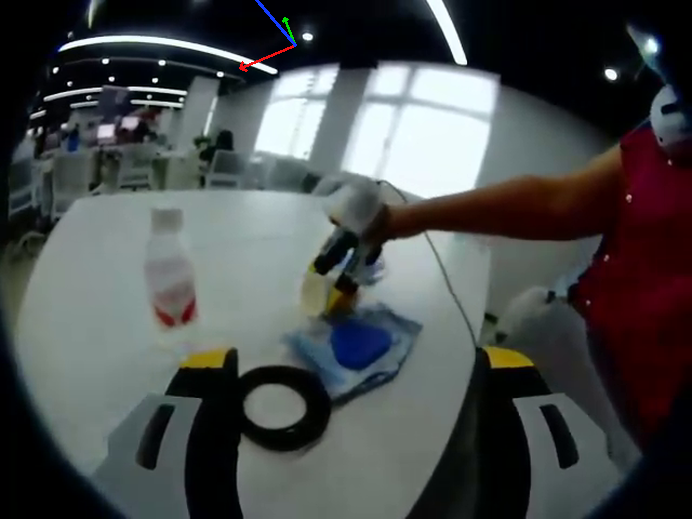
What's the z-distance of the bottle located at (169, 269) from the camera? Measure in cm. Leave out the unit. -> 15.0
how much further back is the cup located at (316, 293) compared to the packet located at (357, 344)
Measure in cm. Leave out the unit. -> 4.8
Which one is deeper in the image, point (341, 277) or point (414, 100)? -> point (414, 100)
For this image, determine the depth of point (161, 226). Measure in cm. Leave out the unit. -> 13.8
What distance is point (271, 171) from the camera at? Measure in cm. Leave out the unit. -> 244.4
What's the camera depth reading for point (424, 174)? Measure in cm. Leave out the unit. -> 248.4
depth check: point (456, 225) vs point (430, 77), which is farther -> point (430, 77)
